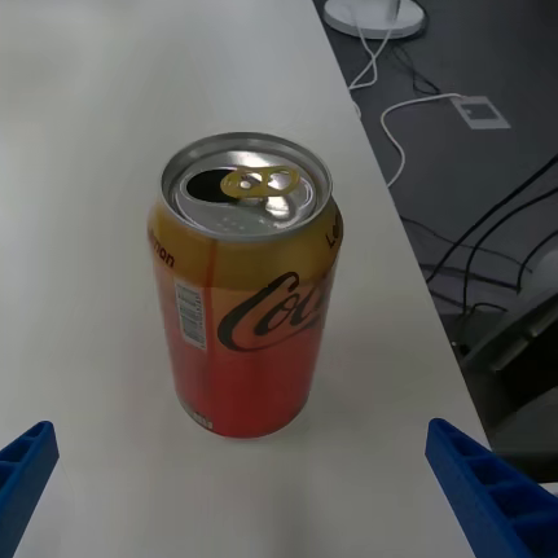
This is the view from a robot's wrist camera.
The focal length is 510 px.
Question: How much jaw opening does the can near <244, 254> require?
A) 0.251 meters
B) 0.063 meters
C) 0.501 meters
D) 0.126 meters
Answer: B

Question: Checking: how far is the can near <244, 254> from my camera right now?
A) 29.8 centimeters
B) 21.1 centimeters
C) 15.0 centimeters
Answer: C

